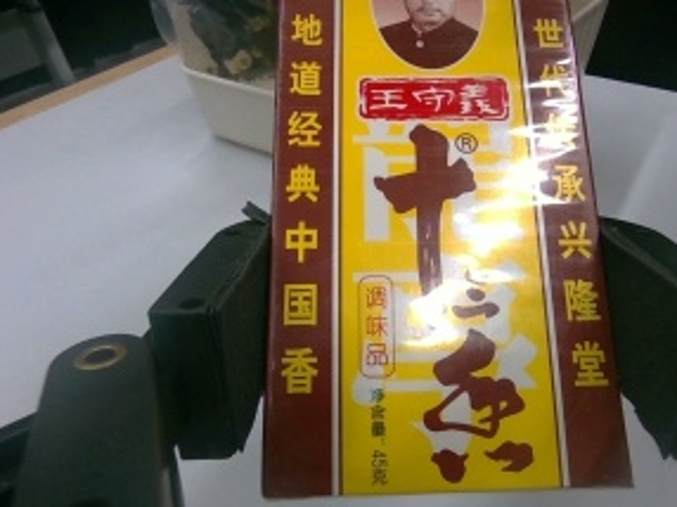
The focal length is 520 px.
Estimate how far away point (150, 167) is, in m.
0.326
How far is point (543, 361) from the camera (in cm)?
7.8
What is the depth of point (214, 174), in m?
0.318
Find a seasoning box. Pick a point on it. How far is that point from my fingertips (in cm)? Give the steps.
Where the fingertips would meet: at (422, 262), depth ≈ 10.8 cm
Seasoning box: at (443, 389), depth ≈ 7.6 cm
Forward = object depth - fingertip depth = 7.6 - 10.8 = -3.2 cm
Right of the fingertips ≈ 0.2 cm
Down from the fingertips ≈ 2.0 cm
Straight-line distance = √(forward² + right² + down²) = √((-3.2)² + 0.2² + 2.0²) = 3.8 cm
